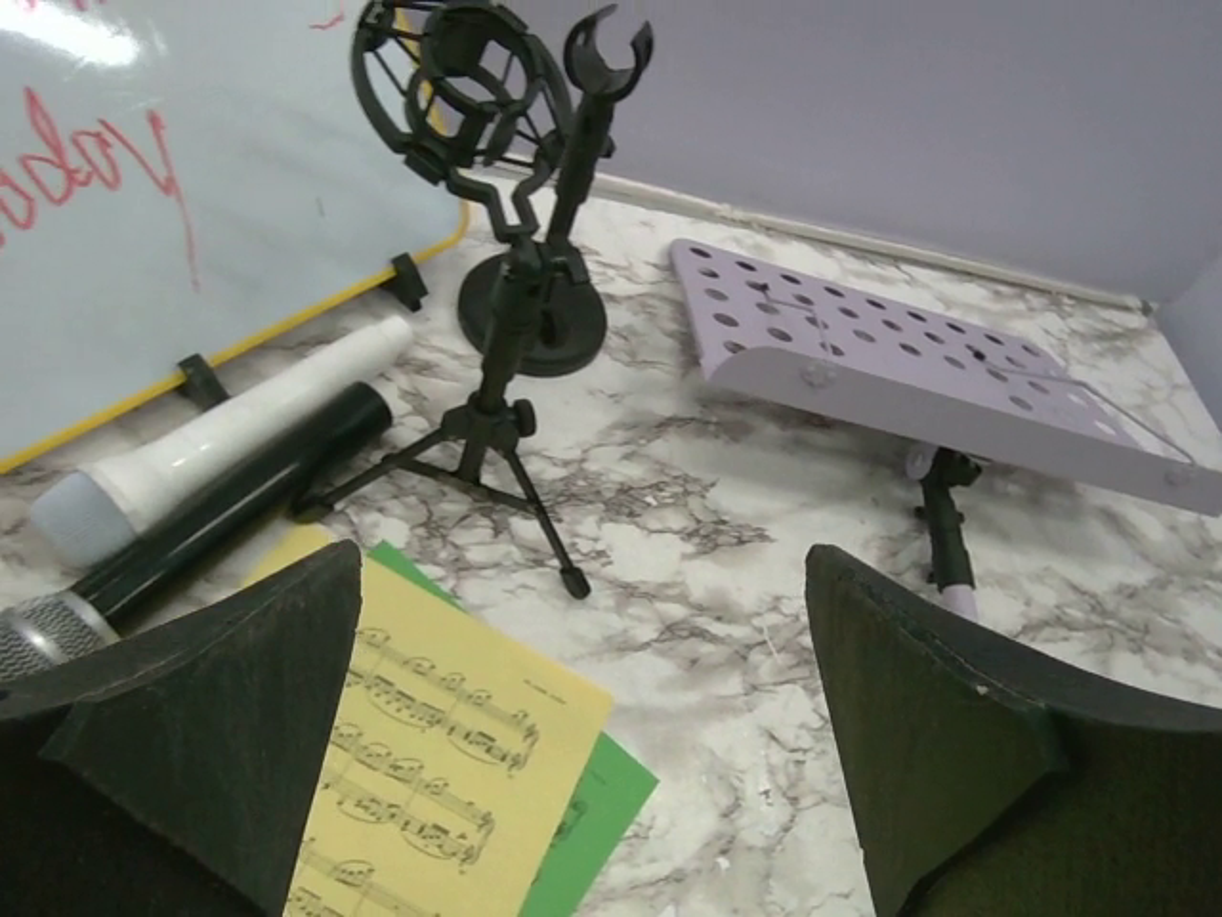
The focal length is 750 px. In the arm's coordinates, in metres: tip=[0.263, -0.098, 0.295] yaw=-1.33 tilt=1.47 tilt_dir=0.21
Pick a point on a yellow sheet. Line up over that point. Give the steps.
Yellow sheet: pixel (464, 734)
Going straight down, the gripper lands at: (438, 808)
Error right in the image: about 0.008 m
Error up in the image: about 0.038 m
Image right, in the arm's axes = (cos(yaw), sin(yaw)) = (cos(-1.33), sin(-1.33)) = (0.238, -0.971)
Image up, in the arm's axes = (-sin(yaw), cos(yaw)) = (0.971, 0.238)
Move = error right * image right + error up * image up = 0.008 * (0.238, -0.971) + 0.038 * (0.971, 0.238) = (0.039, 0.001) m
Target = tip + move = (0.263, -0.098) + (0.039, 0.001) = (0.302, -0.097) m
Length of the move = sqrt(0.039^2 + 0.001^2) = 0.039 m
Lined up already (within 0.02 m)? 0.039 >= 0.02, so no
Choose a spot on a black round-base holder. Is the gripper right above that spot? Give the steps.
Black round-base holder: pixel (566, 348)
Going straight down, the gripper lands at: (438, 808)
Error right in the image: about 0.047 m
Error up in the image: about 0.305 m
Image right, in the arm's axes = (cos(yaw), sin(yaw)) = (cos(-1.33), sin(-1.33)) = (0.238, -0.971)
Image up, in the arm's axes = (-sin(yaw), cos(yaw)) = (0.971, 0.238)
Move = error right * image right + error up * image up = 0.047 * (0.238, -0.971) + 0.305 * (0.971, 0.238) = (0.307, 0.027) m
Target = tip + move = (0.263, -0.098) + (0.307, 0.027) = (0.570, -0.071) m
Length of the move = sqrt(0.307^2 + 0.027^2) = 0.308 m
Lined up (within 0.02 m)? 0.308 >= 0.02, so no
